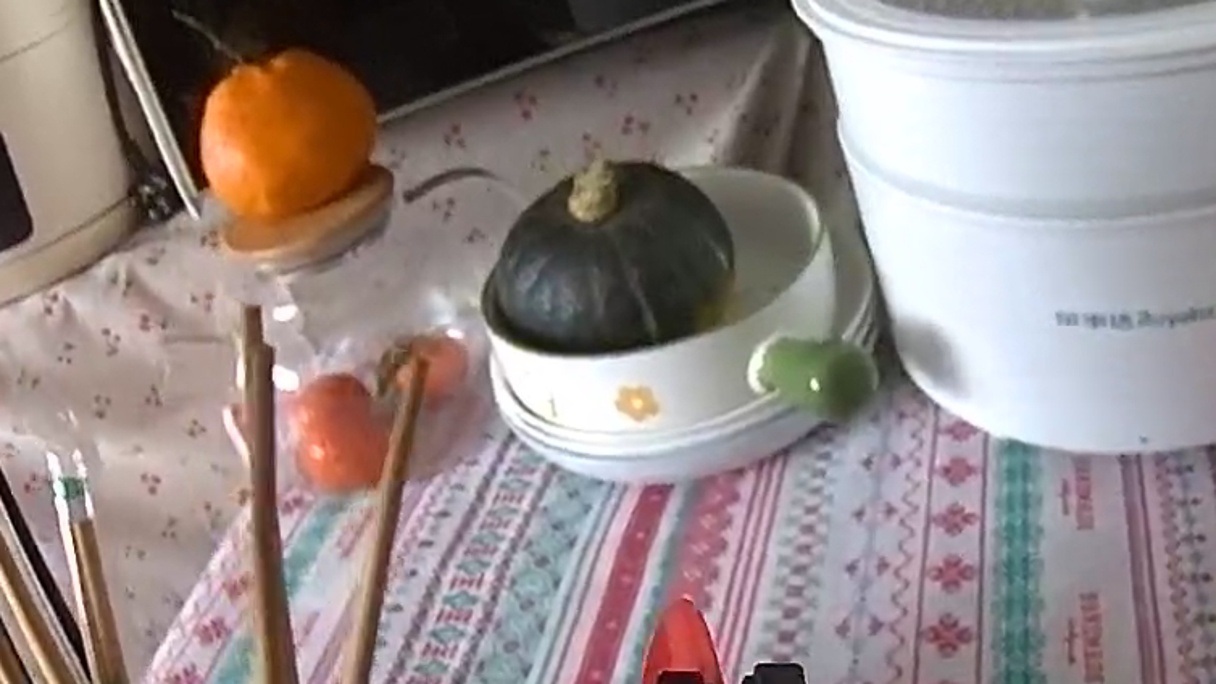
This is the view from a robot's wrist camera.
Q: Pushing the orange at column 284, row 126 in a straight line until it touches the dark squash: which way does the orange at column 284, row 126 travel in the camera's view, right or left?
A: right
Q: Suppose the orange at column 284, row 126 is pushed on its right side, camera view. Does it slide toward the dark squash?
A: no
